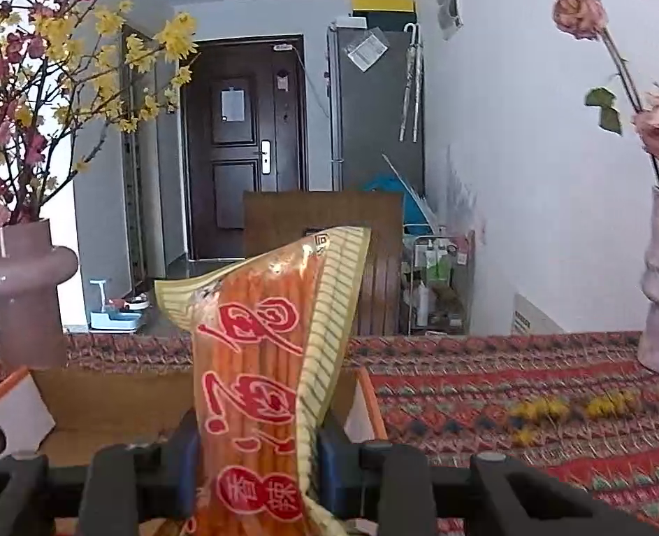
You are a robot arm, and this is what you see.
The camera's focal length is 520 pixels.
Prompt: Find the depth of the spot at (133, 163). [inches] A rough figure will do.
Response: 138in

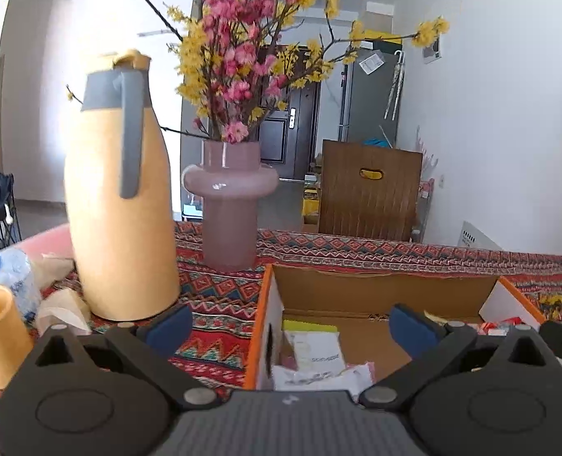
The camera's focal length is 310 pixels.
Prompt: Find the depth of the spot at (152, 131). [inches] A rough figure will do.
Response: 12in

